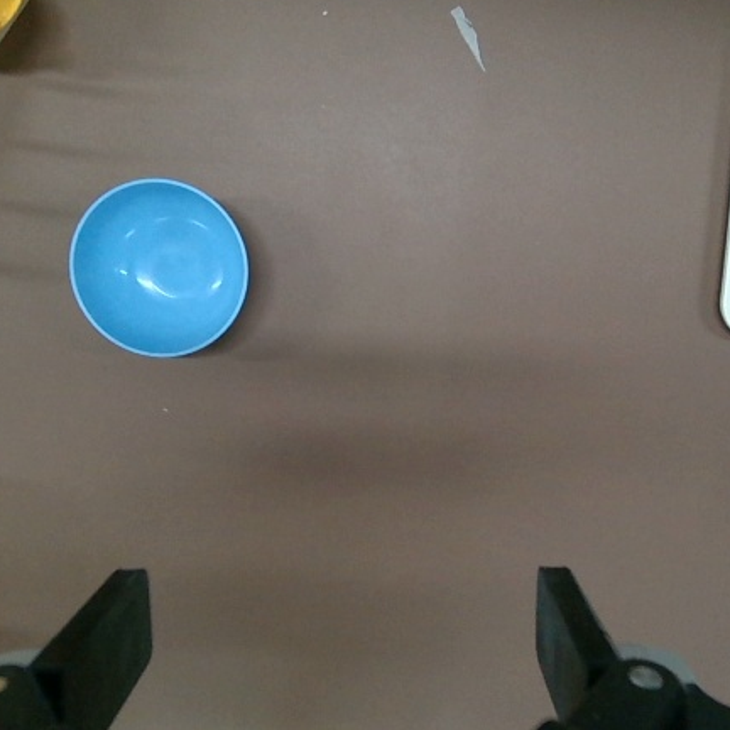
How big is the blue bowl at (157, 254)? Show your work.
Physical span ~ 13.3 cm
Edge pixels: (70, 267), (247, 267)
Apparent span = 247 - 70 = 177 px
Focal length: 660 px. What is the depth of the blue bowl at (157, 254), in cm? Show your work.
Distance = focal length * physical span / apparent span = 660 * 13.3 / 177 = 49.6 cm
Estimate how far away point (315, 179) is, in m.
0.54
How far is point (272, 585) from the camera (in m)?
0.58
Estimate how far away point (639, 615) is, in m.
0.59
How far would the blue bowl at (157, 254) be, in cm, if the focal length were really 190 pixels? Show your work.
Distance = focal length * physical span / apparent span = 190 * 13.3 / 177 = 14.3 cm
